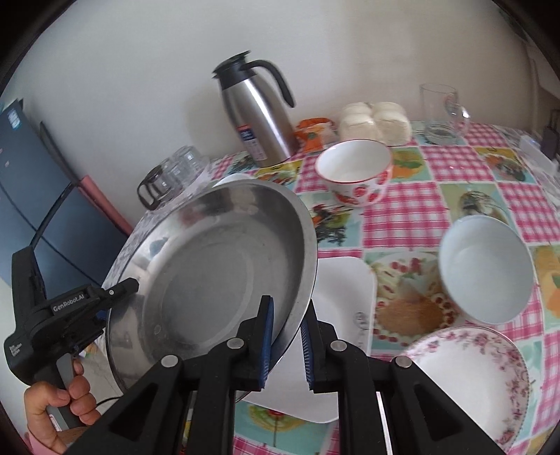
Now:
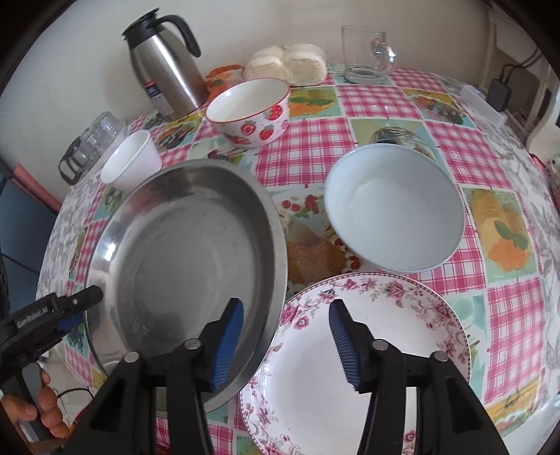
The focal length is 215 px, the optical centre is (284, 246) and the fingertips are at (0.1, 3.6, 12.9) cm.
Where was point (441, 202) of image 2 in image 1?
[517, 265]
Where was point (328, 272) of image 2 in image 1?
[429, 326]
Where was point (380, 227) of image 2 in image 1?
[473, 288]
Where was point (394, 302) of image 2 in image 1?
[479, 350]
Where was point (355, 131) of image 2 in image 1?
[445, 196]
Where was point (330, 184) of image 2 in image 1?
[442, 253]
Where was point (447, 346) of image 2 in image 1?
[513, 383]
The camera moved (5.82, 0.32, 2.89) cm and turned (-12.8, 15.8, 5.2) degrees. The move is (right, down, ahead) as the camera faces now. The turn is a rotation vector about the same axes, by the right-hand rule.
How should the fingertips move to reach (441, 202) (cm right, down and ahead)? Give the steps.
Match in image 1: (517, 265)
Lens distortion: too large to triangulate
Depth by eye: about 14.0 cm
Right of the camera: about 13.0 cm
Down from the camera: about -3.6 cm
Offset = (right, down, depth) - fingertips = (13.0, -3.6, 14.0) - (0.1, 3.6, 12.9) = (12.9, -7.2, 1.1) cm
Between the fingers? no
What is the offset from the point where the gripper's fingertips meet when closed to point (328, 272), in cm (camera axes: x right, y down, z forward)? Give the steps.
Match in image 1: (429, 326)
Lens distortion: too large to triangulate
Depth by eye: about 18.3 cm
Right of the camera = (x - centre x) * depth / focal length = (328 - 284) * 18.3 / 215 = 3.7 cm
Down from the camera = (y - centre y) * depth / focal length = (272 - 246) * 18.3 / 215 = 2.2 cm
Offset = (right, down, depth) - fingertips = (3.7, 2.2, 18.3) - (0.1, 3.6, 12.9) = (3.6, -1.4, 5.4) cm
Between the fingers? no
